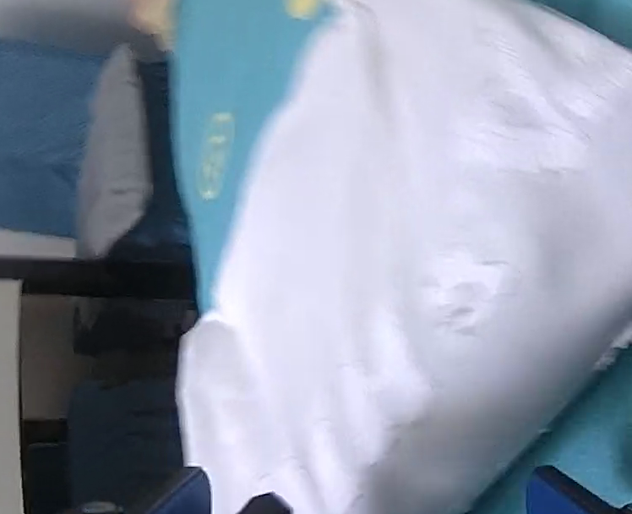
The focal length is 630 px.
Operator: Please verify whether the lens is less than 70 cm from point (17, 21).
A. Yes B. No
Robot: B.
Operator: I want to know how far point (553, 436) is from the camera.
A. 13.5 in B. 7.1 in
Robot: B.
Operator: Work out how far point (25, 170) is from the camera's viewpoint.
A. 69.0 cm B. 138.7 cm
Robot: B.
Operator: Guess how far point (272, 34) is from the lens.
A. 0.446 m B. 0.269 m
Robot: A.
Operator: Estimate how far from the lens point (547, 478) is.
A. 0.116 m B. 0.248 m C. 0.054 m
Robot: A.
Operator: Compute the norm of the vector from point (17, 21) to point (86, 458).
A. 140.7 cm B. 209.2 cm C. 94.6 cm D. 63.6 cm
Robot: C.
